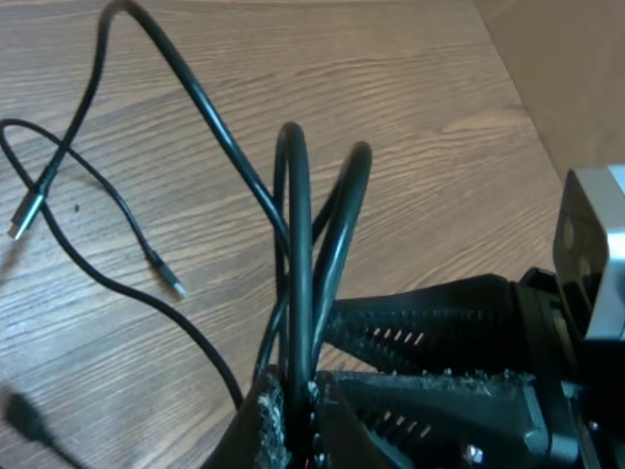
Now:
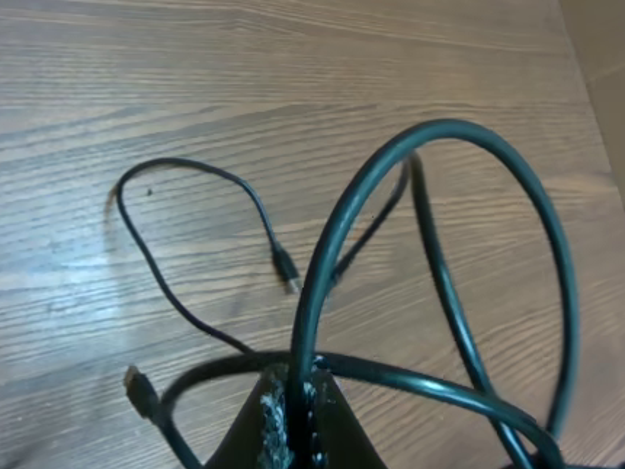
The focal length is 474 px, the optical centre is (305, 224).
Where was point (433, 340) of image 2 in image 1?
[370, 293]
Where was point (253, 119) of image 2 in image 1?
[146, 106]
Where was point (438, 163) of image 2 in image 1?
[349, 121]
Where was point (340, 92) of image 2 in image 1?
[235, 65]
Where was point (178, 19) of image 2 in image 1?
[45, 15]
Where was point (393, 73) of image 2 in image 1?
[287, 39]
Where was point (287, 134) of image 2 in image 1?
[185, 116]
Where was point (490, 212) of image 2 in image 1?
[408, 161]
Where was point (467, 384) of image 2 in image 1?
hidden
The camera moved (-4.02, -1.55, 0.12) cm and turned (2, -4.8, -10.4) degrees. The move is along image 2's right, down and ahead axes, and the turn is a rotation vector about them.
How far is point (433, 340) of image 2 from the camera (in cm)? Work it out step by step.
Same point in image 1: (370, 293)
Lens distortion: small
Without the rotation = (370, 293) rotated by (-2, 4.8, 10.4) degrees = (396, 325)
Parallax in x = 396 - 433 = -37 px
Pixels from centre = 396 - 305 = 91 px
Depth = (focal length × move right - pixels from centre × move ahead) / parallax = (474 × (-4.02) - 91 × 0.12) / (-37) = (-1905.48 - 10.92) / (-37) = -1916.4 / (-37) = 51.8 cm
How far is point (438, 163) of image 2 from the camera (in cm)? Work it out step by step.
Same point in image 1: (349, 121)
Lens distortion: small
Without the rotation = (349, 121) rotated by (-2, 4.8, 10.4) degrees = (405, 150)
Parallax in x = 405 - 438 = -33 px
Pixels from centre = 405 - 305 = 100 px
Depth = (focal length × move right - pixels from centre × move ahead) / parallax = (474 × (-4.02) - 100 × 0.12) / (-33) = (-1905.48 - 12) / (-33) = -1917.48 / (-33) = 58.1 cm
